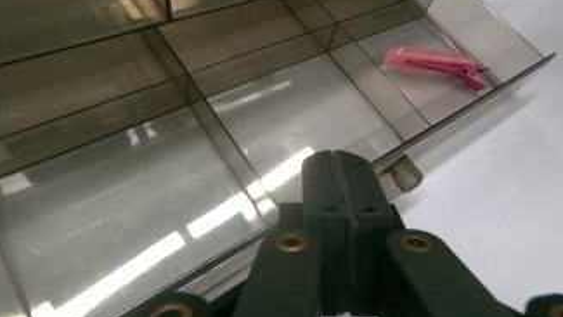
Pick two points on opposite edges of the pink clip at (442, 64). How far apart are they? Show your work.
Real span ≈ 4.7 cm
Endpoints: (388, 49), (478, 74)
Apparent span = √((478 - 388)² + (74 - 49)²) = 93 px
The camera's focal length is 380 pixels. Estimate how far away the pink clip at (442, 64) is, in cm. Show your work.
Depth = focal length · real span / apparent span = 380 · 4.7 / 93 = 19.2 cm
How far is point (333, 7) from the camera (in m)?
0.20
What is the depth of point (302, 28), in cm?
18.5
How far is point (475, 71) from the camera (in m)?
0.19
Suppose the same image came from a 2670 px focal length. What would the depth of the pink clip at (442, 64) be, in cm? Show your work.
Depth = focal length · real span / apparent span = 2670 · 4.7 / 93 = 134.9 cm
